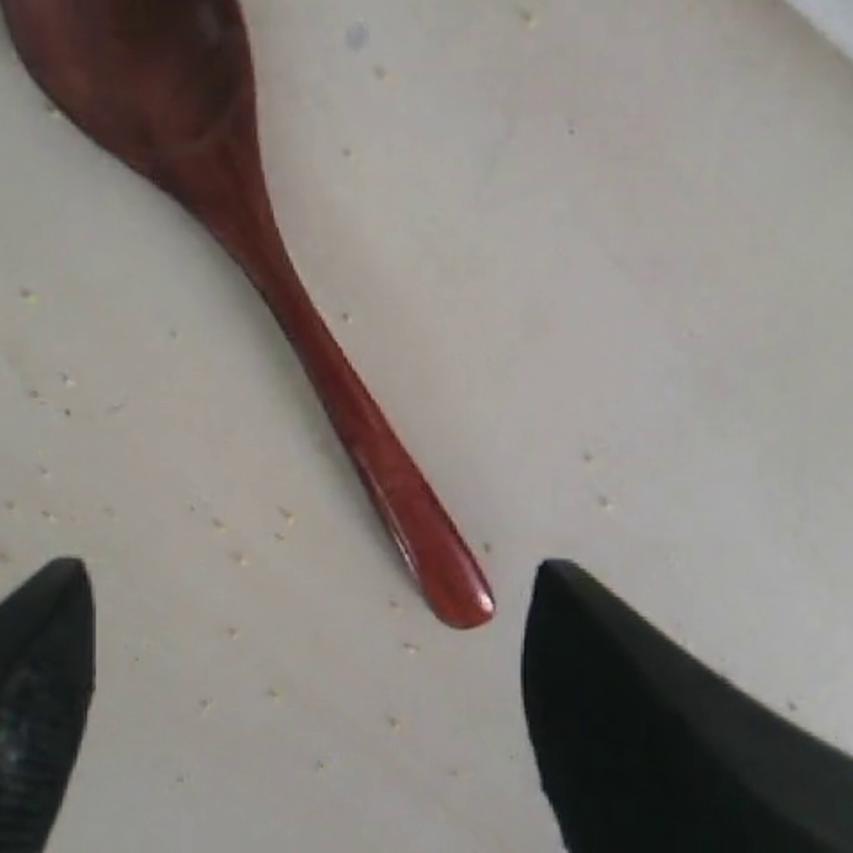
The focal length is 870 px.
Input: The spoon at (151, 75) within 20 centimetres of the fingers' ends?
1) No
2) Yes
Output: 2
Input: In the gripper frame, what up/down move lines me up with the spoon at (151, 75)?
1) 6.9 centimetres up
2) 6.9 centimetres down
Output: 1
